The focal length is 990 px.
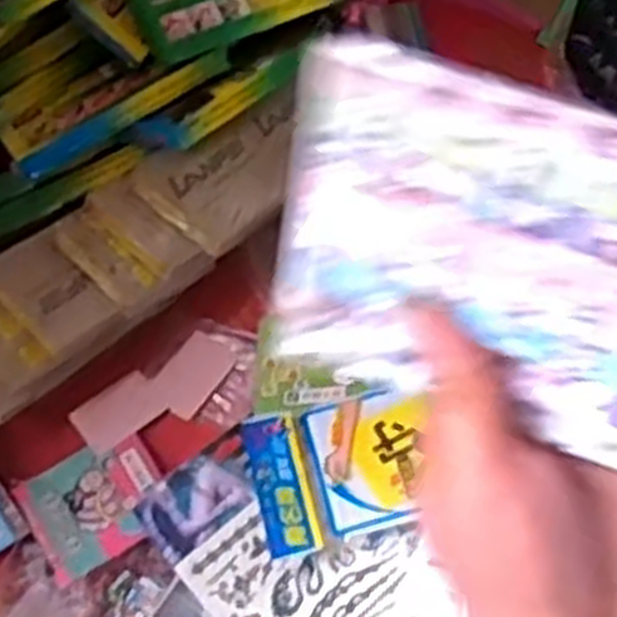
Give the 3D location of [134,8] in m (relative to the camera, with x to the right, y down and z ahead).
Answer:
(-0.132, -0.231, 0.767)

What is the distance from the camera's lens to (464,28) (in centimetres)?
87.2

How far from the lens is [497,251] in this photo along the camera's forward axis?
10.42 inches

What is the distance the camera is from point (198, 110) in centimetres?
77.1

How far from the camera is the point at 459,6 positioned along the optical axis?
0.873m

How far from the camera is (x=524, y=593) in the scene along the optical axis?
0.873 feet

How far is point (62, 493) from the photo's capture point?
77.9 centimetres

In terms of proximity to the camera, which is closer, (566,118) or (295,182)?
(566,118)

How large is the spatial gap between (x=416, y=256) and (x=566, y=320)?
1.81 inches

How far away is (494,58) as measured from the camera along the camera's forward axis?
0.864 m

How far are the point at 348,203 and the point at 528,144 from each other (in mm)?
58

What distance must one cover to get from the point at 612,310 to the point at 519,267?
0.027 metres

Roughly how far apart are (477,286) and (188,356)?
1.884 ft

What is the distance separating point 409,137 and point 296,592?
0.477 meters

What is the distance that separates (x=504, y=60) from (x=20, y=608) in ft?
1.950

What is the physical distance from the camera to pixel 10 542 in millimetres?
769

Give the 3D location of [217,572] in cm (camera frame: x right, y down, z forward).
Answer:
(-6.1, 18.1, 69.5)

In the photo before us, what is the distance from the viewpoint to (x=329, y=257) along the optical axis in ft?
0.958

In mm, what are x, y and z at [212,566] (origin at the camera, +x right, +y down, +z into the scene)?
(-65, 178, 698)
